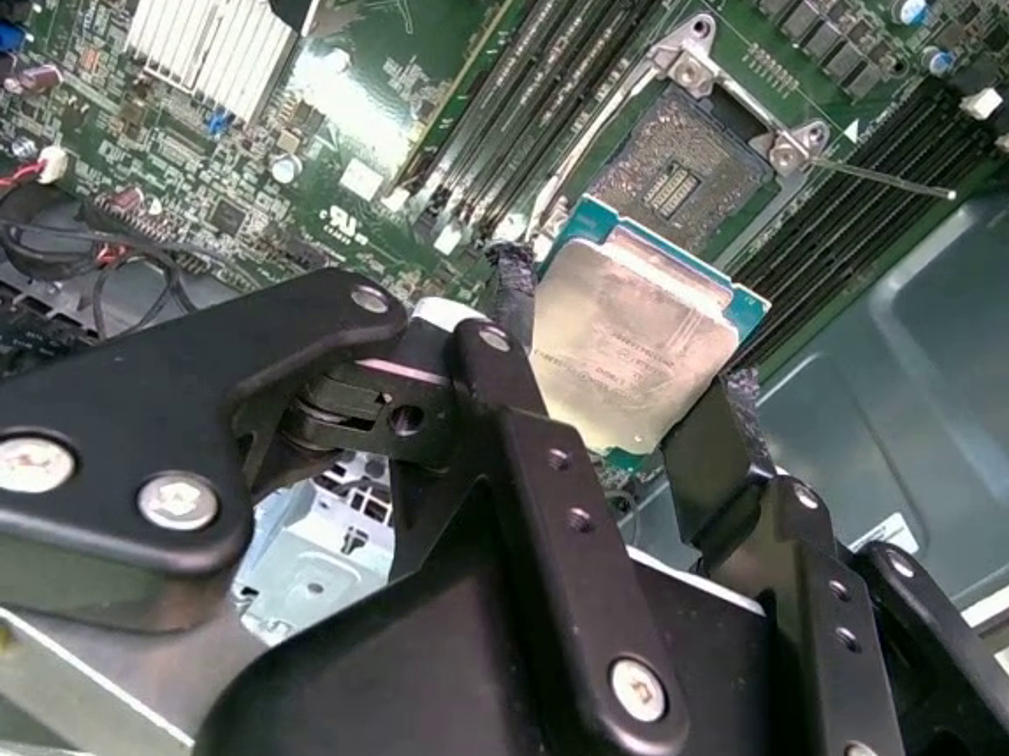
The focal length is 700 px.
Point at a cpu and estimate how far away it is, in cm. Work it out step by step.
Location: (637, 333)
Edges: (537, 286), (704, 390)
Apparent size = sqrt((704 - 537)**2 + (390 - 286)**2) = 197 px
Actual size ~ 4.2 cm
Depth = focal length * actual size / apparent size = 700 * 4.2 / 197 = 14.9 cm
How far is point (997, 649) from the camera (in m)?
0.175
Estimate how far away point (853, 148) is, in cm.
25.0
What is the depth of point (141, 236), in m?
0.275
